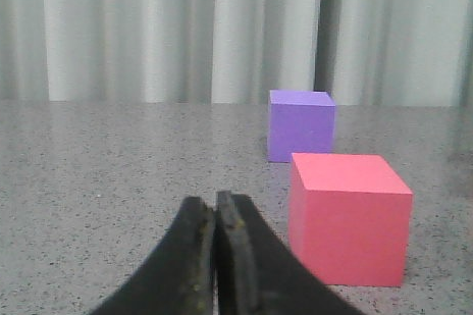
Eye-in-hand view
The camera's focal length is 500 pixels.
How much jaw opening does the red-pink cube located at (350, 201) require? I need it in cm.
7.3 cm
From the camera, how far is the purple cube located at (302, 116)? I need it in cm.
47.9 cm
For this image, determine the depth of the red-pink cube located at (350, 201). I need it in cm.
28.4 cm
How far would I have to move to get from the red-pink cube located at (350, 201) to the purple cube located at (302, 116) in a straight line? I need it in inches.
7.9 in
